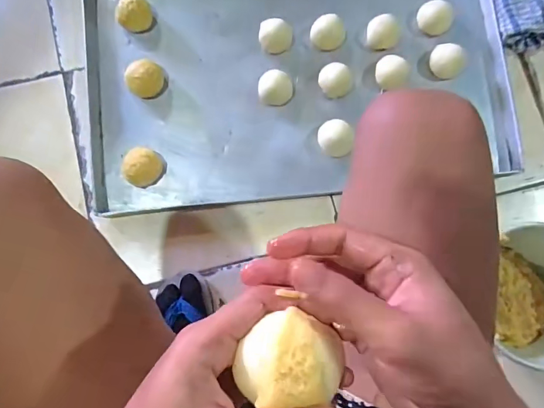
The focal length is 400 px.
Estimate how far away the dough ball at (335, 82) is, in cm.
69.8
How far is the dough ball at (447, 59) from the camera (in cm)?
70.8
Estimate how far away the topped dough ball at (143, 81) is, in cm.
69.5
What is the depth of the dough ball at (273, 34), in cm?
71.1
